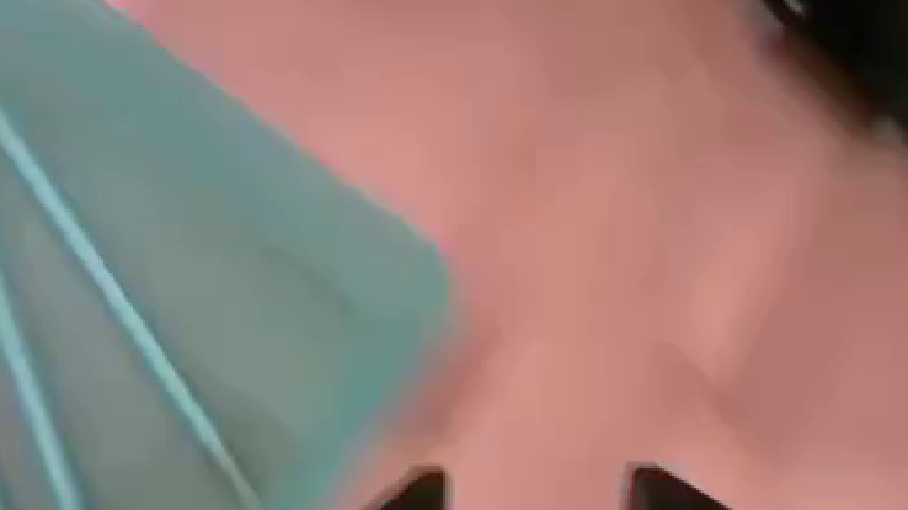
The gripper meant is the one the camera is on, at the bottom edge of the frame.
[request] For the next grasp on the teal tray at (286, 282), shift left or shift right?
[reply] left
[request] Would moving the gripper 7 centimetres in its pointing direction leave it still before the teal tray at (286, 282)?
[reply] yes
